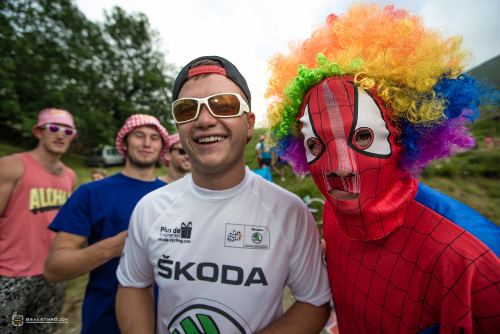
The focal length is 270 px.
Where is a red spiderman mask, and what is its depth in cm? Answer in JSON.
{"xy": [355, 158], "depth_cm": 49.9}
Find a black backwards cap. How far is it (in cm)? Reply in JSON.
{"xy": [211, 68], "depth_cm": 64.9}
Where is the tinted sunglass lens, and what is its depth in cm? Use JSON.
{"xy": [224, 105], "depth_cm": 62.6}
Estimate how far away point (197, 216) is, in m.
0.63
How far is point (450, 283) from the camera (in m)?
0.41
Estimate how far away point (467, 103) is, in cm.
51.0
